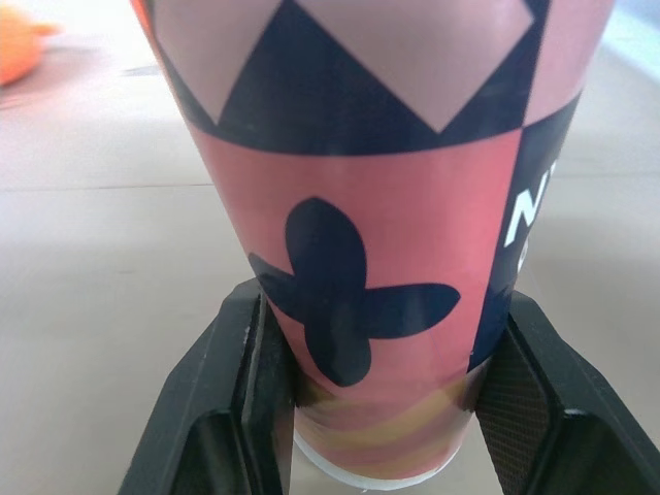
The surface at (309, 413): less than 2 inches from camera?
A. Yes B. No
B
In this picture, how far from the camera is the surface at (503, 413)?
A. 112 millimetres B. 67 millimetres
B
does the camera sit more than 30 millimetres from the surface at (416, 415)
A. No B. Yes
B
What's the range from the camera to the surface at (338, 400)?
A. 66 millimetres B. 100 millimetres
A
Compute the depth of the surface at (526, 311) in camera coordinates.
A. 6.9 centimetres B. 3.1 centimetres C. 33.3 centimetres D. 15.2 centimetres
A
